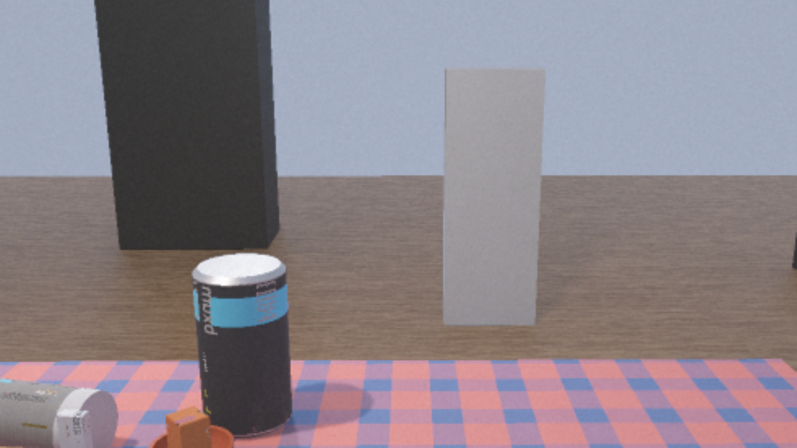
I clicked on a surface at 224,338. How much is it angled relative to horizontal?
around 90°
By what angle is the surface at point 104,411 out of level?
around 90°
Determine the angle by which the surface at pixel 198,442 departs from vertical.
around 0°
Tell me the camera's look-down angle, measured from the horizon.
around 14°
